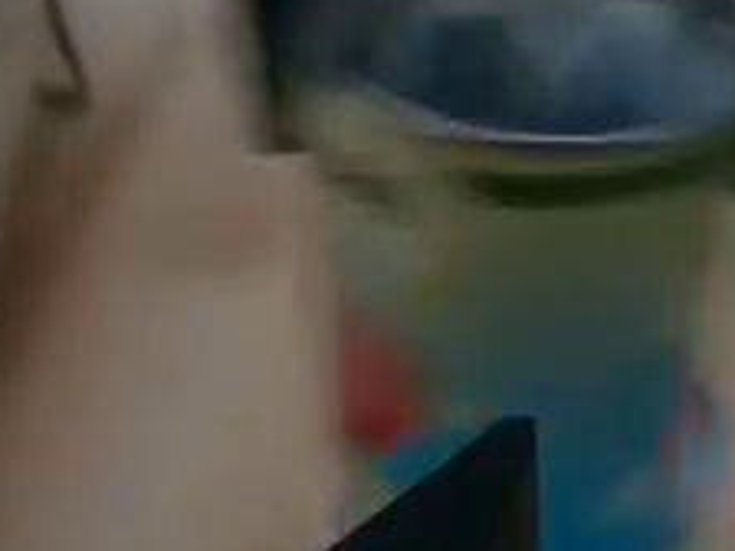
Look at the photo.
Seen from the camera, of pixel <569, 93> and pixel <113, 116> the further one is pixel <113, 116>.
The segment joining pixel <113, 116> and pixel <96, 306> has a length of 4 in.
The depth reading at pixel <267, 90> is 6 in.
